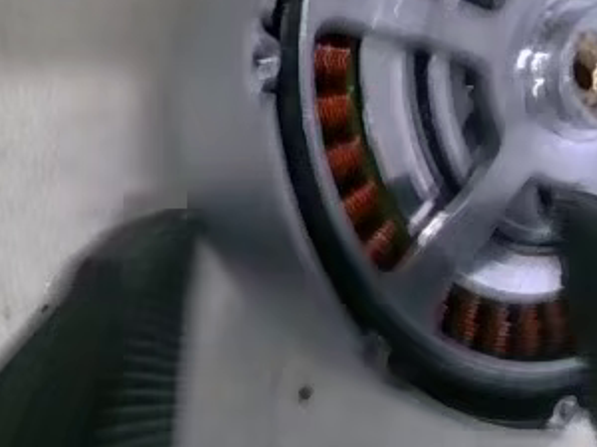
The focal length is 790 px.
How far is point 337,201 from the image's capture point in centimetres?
9.6

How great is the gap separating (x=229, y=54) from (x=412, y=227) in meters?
0.032

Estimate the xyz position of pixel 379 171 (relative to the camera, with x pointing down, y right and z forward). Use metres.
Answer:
(-0.007, 0.010, 0.101)

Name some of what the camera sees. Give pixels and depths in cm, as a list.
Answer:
- spoked rotor (536, 78): 10.5 cm
- motor housing (273, 16): 9.0 cm

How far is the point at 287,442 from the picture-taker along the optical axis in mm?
115

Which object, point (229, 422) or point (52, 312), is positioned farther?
point (229, 422)

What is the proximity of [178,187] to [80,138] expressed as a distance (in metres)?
0.014

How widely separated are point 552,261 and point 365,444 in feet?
0.129

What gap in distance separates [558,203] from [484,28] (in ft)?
0.083

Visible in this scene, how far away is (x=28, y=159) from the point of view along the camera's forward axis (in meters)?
0.099

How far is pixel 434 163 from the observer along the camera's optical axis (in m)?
0.105

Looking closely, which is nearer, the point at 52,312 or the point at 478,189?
the point at 52,312

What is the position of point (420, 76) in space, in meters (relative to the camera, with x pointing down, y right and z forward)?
(-0.019, 0.016, 0.102)

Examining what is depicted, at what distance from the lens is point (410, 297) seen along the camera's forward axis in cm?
9.9

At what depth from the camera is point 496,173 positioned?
0.347 ft

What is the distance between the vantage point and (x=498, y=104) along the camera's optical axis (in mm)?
104

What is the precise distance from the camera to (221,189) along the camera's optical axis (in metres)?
0.101
